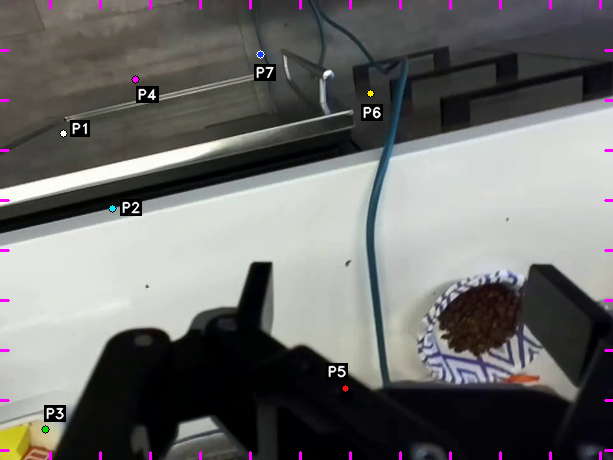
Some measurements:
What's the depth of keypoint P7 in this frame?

about 118.4 centimetres

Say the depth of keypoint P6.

about 88.9 centimetres

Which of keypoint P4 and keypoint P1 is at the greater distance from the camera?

keypoint P4

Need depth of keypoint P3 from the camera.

about 52.6 centimetres

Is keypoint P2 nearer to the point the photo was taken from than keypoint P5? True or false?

false

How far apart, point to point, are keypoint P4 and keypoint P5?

about 123.0 centimetres

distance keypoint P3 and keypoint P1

about 54.6 centimetres

